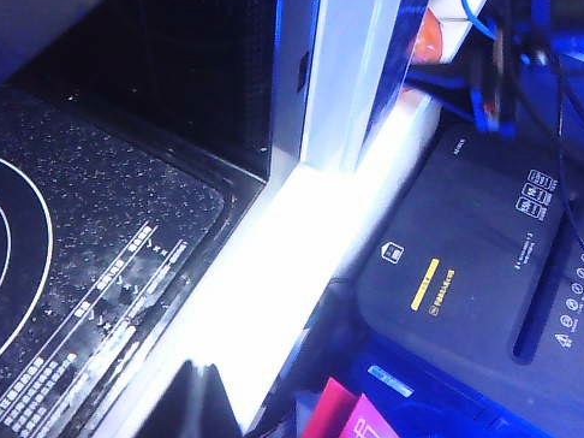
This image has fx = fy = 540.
**Question:** How much lateral travel brings the tool tip in line with the induction cooktop? Answer in inches. Digits only. Use signs: + is left.
**Answer:** +4.3

**Question:** find the forward offset of the induction cooktop from the fingertips along the tool axis
Answer in inches. Digits only.
**Answer:** 6.1

